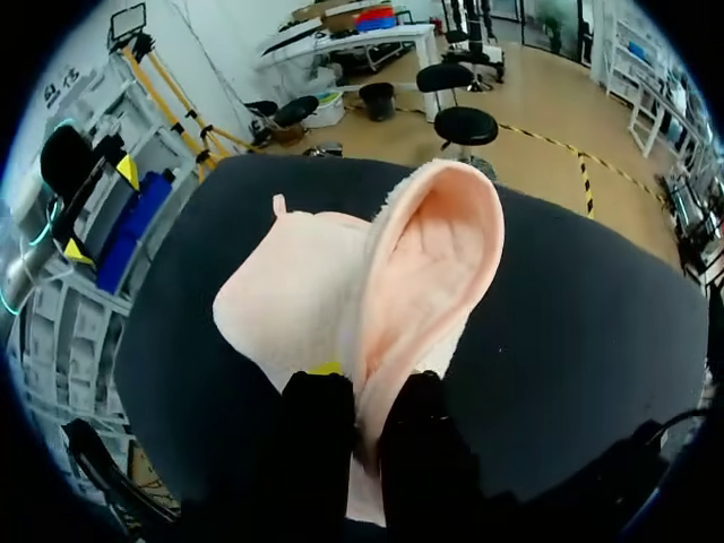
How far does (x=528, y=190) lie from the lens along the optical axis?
104.5 cm

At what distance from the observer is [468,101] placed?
4.921 feet

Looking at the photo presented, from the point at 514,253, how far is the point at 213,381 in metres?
0.395

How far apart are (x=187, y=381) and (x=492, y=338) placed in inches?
15.83

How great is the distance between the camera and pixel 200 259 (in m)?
0.340

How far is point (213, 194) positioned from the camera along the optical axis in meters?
0.425

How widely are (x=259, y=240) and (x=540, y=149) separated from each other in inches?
67.13

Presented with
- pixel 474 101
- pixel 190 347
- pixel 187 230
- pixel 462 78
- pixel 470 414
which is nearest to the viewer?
pixel 470 414

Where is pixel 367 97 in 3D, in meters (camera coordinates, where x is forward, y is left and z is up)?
(1.393, 0.005, 1.227)

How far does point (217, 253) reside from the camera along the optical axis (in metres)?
0.331

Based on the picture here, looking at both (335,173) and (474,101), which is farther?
(474,101)

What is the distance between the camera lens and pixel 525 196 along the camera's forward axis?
0.776ft

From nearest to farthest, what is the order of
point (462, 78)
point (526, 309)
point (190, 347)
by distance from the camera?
point (526, 309), point (190, 347), point (462, 78)

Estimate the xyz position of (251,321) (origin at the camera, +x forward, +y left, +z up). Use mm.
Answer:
(207, 112, -51)

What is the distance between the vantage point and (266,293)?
0.701 ft

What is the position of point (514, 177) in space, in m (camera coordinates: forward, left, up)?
(1.100, -0.833, 0.523)

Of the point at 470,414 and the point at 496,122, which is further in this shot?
the point at 496,122

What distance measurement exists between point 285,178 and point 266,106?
1.180 metres

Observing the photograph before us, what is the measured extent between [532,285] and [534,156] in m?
1.483

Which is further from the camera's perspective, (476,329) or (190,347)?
(190,347)

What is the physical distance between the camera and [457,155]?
1123 mm

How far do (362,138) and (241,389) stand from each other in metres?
1.670

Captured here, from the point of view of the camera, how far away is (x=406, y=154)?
1.338 metres
